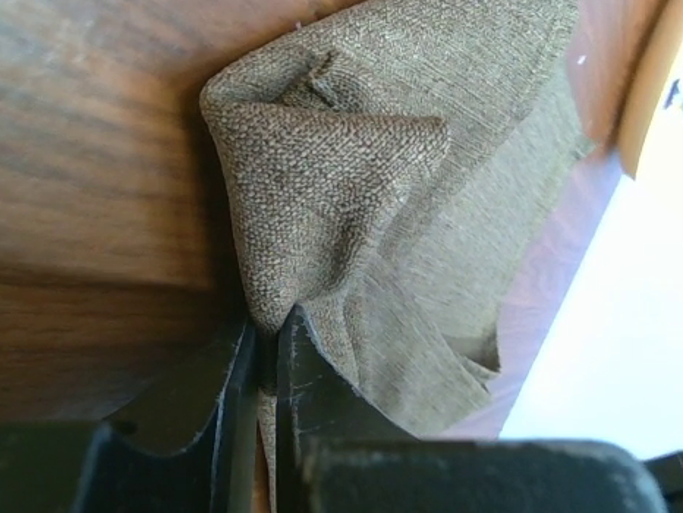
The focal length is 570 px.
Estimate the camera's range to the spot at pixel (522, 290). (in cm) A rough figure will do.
approx. 43 cm
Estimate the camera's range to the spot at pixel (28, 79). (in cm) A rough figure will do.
approx. 8 cm
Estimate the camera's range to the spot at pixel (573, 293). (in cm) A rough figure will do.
approx. 68 cm
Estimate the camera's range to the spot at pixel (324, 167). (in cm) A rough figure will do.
approx. 12 cm
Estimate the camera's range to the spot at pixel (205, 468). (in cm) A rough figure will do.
approx. 6 cm
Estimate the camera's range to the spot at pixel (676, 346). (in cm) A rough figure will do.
approx. 63 cm
